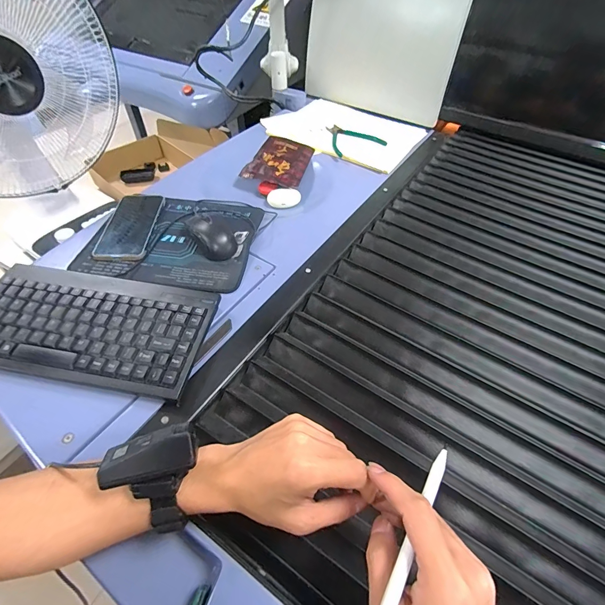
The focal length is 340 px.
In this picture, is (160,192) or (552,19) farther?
(552,19)

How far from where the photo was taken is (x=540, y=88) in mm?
1422

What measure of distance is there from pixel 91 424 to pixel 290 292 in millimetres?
280

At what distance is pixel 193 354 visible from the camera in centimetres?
39.6

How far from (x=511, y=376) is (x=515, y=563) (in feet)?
0.631

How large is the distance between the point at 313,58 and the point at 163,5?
4.081 ft

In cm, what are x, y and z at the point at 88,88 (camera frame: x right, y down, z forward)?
(-47.6, -47.6, 76.2)

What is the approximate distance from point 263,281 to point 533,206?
0.552 metres

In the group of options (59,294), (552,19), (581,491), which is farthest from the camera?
(552,19)

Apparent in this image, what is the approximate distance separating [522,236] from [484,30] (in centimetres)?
136.7

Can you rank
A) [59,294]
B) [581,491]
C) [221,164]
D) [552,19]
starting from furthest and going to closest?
1. [552,19]
2. [221,164]
3. [59,294]
4. [581,491]

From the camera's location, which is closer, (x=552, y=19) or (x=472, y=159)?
(x=472, y=159)

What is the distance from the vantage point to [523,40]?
1.387m

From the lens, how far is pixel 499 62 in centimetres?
147.2

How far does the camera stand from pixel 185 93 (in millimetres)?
1335

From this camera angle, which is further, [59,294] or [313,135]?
[313,135]

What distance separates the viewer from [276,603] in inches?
10.78

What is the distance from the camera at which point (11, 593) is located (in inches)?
37.40

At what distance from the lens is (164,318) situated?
41.9 centimetres

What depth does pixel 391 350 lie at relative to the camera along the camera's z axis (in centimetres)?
45.4

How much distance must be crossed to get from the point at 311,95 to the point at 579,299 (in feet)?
2.553

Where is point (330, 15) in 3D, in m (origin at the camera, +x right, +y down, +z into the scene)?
(0.065, -0.667, 0.797)

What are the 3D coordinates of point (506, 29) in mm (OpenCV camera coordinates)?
(834, -1114, 1401)
